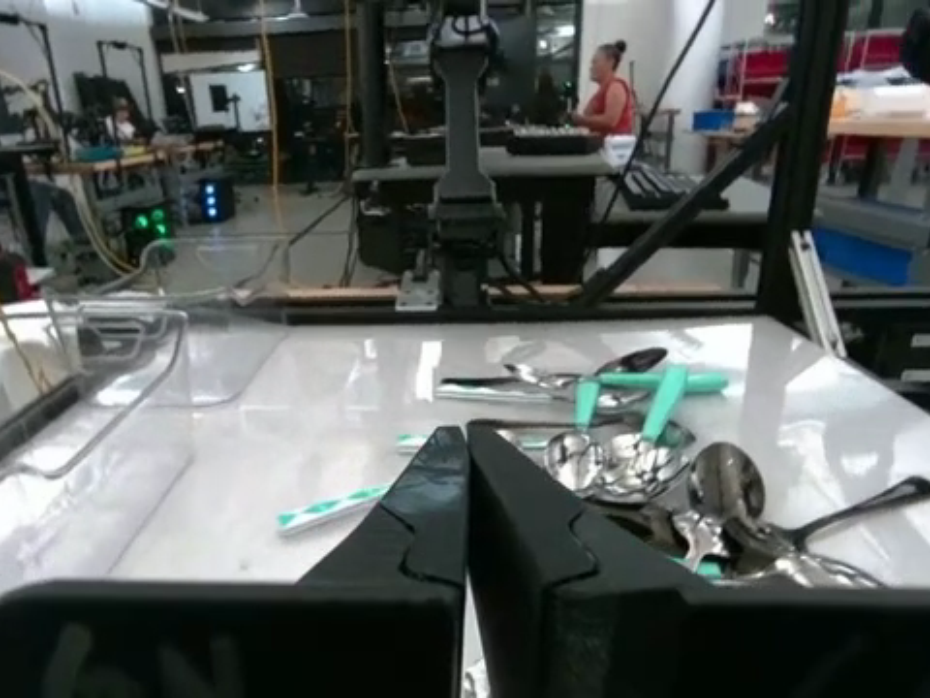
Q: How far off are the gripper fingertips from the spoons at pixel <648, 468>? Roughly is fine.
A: Roughly 37 cm.
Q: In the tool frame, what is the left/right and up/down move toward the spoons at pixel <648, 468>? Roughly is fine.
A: Right by 16 cm, then down by 17 cm.
